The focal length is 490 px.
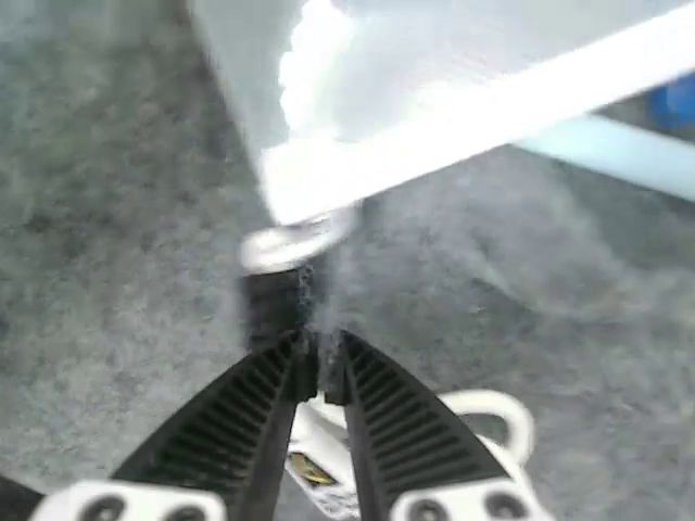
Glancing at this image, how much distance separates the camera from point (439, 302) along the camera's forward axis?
137 mm

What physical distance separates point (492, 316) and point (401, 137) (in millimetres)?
55

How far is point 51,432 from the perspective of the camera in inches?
6.01

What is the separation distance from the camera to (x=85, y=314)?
0.472 ft

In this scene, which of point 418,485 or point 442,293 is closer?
point 418,485

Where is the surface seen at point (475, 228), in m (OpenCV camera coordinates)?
(0.032, -0.009, 0.131)

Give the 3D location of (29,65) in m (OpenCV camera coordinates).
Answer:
(-0.087, -0.052, 0.130)

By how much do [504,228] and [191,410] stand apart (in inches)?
3.47

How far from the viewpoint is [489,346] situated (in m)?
0.138

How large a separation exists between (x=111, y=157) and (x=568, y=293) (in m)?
0.130

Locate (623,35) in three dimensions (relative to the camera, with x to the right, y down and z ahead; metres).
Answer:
(0.063, -0.053, 0.115)

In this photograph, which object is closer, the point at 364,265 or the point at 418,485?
the point at 418,485

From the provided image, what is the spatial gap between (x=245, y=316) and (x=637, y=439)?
0.386 ft

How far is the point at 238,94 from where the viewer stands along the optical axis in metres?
0.127

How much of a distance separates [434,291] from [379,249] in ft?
0.064

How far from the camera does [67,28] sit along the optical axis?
12.7 centimetres

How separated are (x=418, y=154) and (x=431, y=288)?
3.7 centimetres

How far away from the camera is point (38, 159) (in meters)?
0.135

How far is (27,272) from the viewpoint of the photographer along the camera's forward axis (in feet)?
0.467

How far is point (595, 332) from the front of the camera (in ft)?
0.443

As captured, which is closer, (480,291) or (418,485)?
(418,485)
